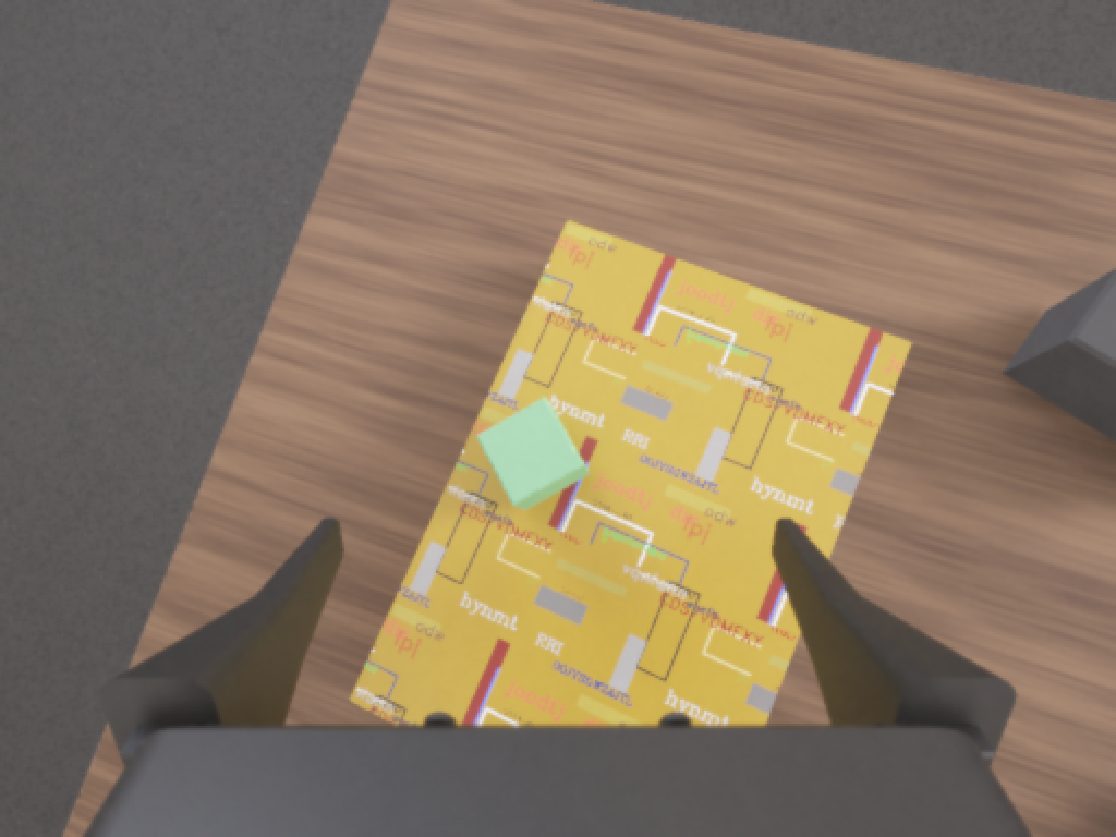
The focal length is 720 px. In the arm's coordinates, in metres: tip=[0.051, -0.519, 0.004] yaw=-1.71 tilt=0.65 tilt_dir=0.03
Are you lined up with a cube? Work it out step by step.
Cube: at (532, 454)
Going straight down, the gripper lands at: (579, 539)
Gap right in the image: about -0.010 m
Gap up in the image: about 0.024 m
Image right, in the arm's axes = (cos(yaw), sin(yaw)) = (cos(-1.71), sin(-1.71)) = (-0.139, -0.990)
Image up, in the arm's axes = (-sin(yaw), cos(yaw)) = (0.990, -0.139)
Move = gap right * image right + gap up * image up = -0.010 * (-0.139, -0.990) + 0.024 * (0.990, -0.139) = (0.025, 0.007) m
Target = tip + move = (0.051, -0.519) + (0.025, 0.007) = (0.076, -0.512) m
Length of the move = sqrt(0.025^2 + 0.007^2) = 0.026 m
Lined up (within 0.02 m)? 0.026 >= 0.02, so no
